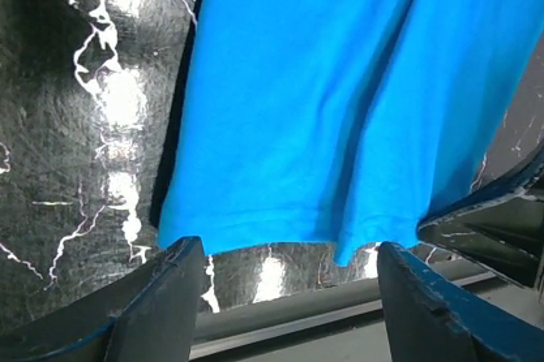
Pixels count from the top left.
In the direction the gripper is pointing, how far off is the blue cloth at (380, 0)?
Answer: 5.9 inches.
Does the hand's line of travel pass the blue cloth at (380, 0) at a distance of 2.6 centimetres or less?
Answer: Nope.
